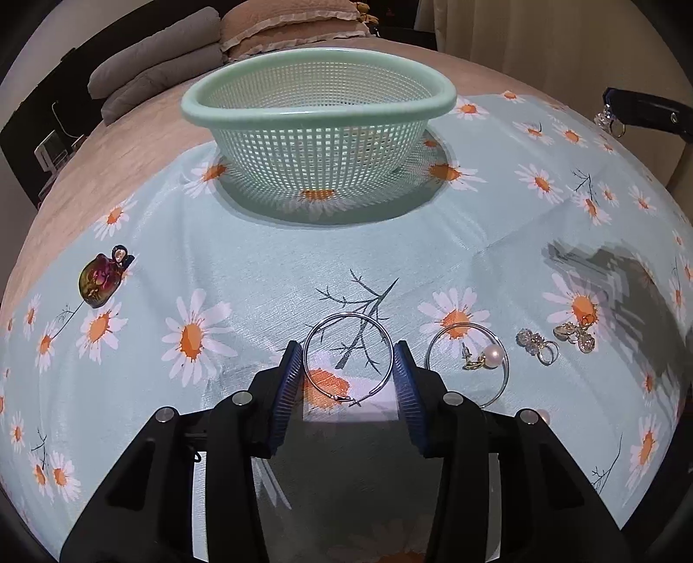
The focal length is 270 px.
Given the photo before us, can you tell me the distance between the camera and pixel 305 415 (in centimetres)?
10.5

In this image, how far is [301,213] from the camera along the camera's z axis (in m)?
0.167

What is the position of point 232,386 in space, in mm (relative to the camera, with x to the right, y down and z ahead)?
(-52, 48, 109)

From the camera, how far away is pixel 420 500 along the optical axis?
0.081m

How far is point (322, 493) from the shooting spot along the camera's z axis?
0.278ft

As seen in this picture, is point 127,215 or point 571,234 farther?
point 127,215

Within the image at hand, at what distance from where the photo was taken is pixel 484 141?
221 mm

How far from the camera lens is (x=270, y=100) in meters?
0.225

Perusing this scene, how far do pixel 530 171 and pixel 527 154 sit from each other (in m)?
0.034

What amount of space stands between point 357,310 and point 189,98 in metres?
0.179

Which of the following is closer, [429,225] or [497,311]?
[497,311]

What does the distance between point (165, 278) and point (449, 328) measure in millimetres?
174

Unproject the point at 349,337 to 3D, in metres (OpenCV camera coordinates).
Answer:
(0.002, 0.026, 0.125)

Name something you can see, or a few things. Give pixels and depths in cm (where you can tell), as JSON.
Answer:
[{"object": "daisy cloth", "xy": [242, 269], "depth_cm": 14.3}, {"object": "silver hoop earring", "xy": [348, 358]}, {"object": "pearl stud", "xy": [494, 357], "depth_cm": 11.6}, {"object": "iridescent charm", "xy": [97, 282]}]

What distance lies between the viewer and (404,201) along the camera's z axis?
174 mm

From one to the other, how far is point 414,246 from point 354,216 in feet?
0.141

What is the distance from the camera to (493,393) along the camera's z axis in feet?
0.348

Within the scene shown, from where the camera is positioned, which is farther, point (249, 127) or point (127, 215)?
point (127, 215)
